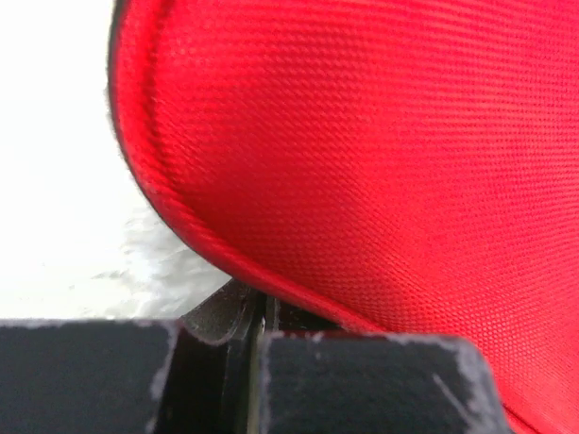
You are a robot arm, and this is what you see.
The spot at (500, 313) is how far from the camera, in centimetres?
roughly 11.8 centimetres
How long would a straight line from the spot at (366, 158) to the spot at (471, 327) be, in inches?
roughly 2.5 inches
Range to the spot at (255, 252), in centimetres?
roughly 9.5 centimetres
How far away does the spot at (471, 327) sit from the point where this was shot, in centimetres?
roughly 11.4 centimetres
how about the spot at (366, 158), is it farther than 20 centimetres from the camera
no
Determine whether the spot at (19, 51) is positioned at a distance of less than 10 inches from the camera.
yes
